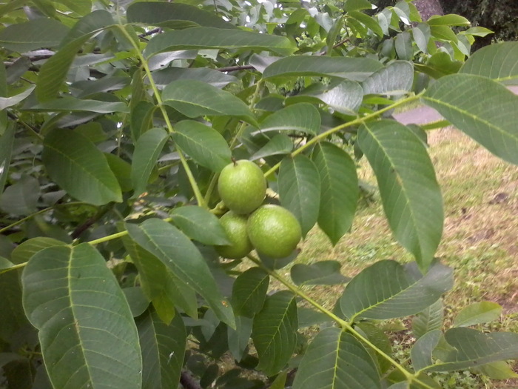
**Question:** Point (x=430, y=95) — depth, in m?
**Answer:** Close to 0.524 m.

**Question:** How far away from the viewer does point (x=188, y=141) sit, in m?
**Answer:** 0.553 m, roughly.

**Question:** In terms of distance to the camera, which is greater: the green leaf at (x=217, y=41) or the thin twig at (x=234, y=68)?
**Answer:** The thin twig sits farther back.

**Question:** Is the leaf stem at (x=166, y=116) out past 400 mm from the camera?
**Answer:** Yes

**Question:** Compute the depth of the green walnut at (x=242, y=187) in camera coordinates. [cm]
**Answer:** About 52.6 cm.

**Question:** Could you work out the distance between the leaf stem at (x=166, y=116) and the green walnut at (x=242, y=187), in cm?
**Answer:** It's about 10.6 cm.

